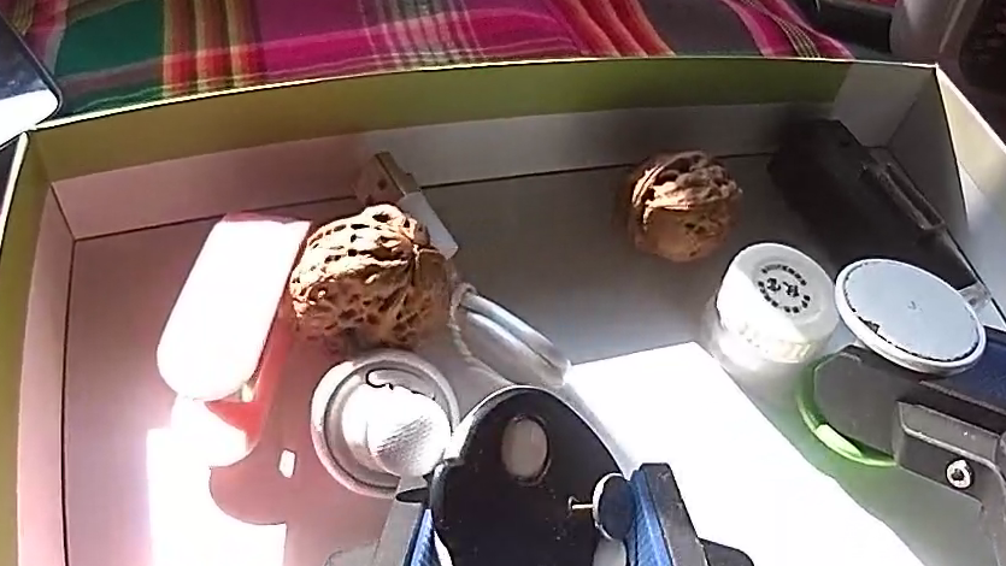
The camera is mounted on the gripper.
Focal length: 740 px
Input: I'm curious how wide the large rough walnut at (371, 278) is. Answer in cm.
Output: 2.9 cm.
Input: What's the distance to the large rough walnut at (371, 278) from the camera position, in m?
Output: 0.124 m.
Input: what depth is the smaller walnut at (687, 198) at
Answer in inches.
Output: 6.1 in.
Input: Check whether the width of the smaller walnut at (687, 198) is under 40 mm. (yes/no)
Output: Yes.
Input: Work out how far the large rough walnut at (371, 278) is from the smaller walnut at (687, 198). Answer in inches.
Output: 2.8 in.
